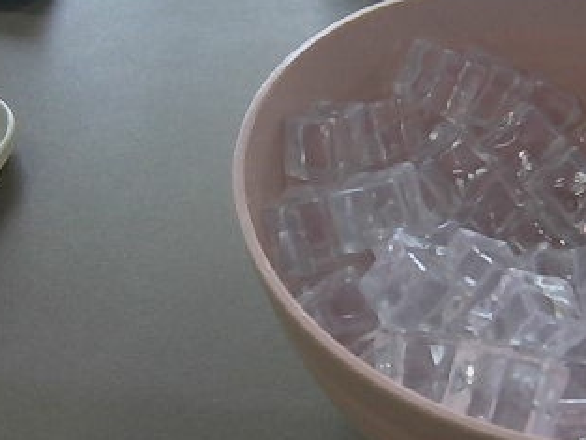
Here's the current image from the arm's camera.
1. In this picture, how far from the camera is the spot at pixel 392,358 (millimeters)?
Around 221mm.
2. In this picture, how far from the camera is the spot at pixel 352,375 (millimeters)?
Around 200mm.
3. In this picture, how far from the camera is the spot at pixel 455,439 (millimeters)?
Around 190mm.
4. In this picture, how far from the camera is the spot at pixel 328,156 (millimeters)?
Around 282mm.
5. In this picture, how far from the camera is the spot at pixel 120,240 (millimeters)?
Around 368mm.
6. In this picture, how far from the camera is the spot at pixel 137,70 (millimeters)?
Around 455mm.
